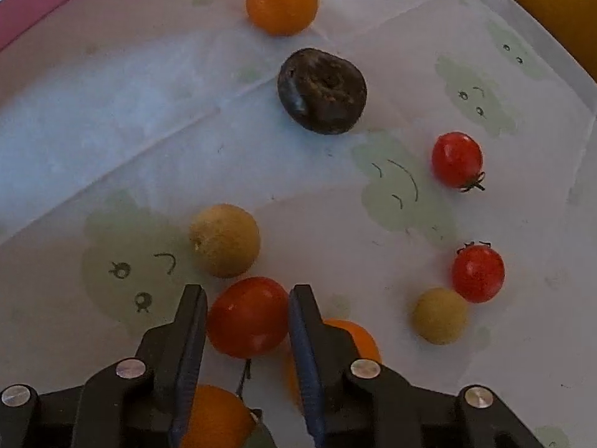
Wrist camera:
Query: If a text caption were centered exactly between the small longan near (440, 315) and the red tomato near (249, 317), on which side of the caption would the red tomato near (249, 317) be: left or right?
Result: Left
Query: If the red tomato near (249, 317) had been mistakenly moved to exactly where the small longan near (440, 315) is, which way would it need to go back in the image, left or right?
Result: Left
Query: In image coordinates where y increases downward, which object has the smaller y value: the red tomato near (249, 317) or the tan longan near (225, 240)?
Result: The tan longan
